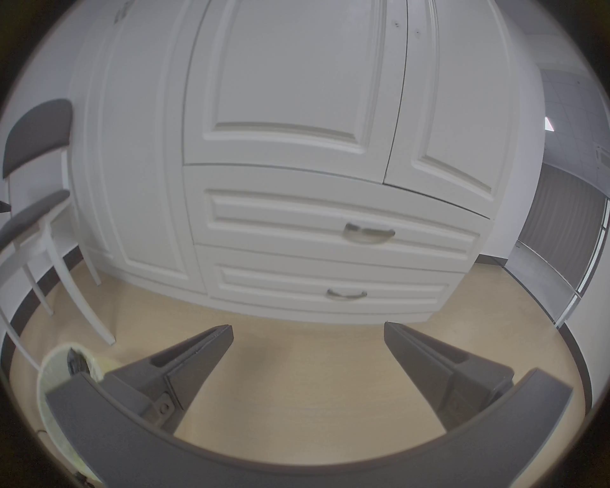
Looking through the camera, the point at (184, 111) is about 214 millimetres away.
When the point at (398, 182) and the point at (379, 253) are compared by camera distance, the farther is the point at (379, 253).
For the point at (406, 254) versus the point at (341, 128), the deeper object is the point at (406, 254).
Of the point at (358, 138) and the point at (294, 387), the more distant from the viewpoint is the point at (294, 387).
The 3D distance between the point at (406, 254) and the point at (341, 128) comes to 311 millimetres.
